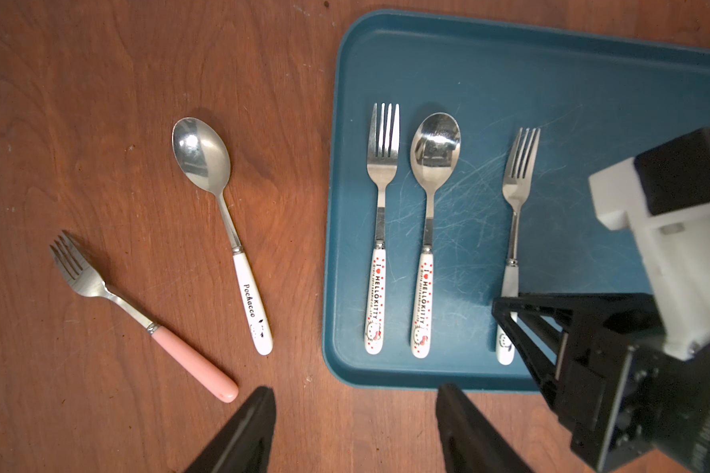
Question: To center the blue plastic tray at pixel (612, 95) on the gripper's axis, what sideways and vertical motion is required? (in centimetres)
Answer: 20.0 centimetres right, then 8.6 centimetres up

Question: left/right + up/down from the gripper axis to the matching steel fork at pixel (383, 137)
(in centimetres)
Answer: 1.8 centimetres right, then 5.9 centimetres up

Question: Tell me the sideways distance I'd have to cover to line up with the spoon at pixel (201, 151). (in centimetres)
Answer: 10.9 centimetres left

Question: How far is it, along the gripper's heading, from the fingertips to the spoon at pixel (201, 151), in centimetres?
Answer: 12.6 centimetres

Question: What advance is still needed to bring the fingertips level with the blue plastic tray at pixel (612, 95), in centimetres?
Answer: 17.4 centimetres

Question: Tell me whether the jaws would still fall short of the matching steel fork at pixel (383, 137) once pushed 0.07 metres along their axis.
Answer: Yes

